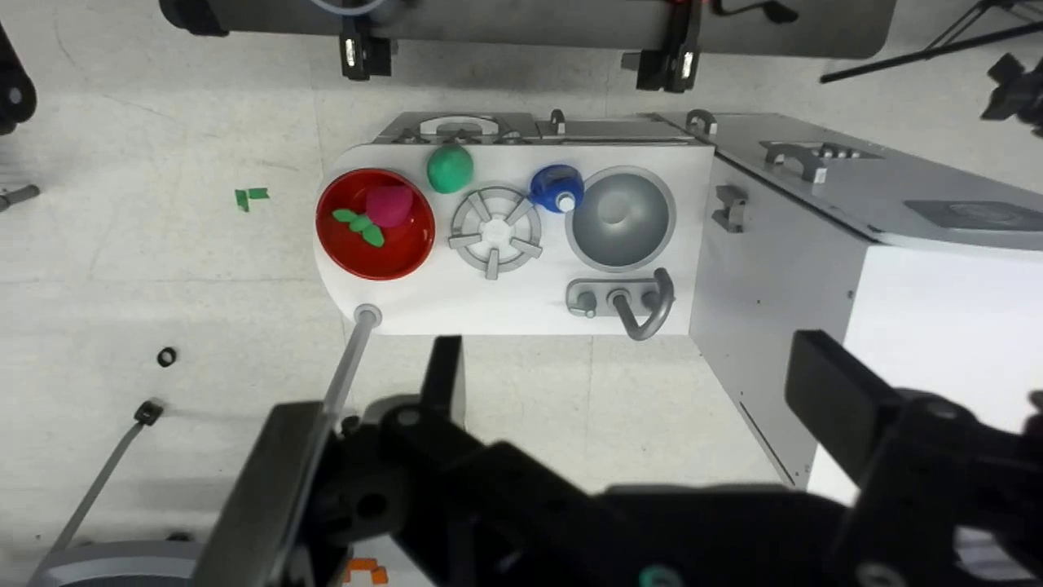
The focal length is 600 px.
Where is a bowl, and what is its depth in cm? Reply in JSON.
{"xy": [358, 260], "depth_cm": 83.8}
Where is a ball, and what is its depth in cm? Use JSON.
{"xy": [451, 168], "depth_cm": 79.3}
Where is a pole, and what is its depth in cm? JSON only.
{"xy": [352, 352], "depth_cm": 83.7}
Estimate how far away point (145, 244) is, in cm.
133.2
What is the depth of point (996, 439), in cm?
11.5
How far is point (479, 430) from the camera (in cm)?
154.0
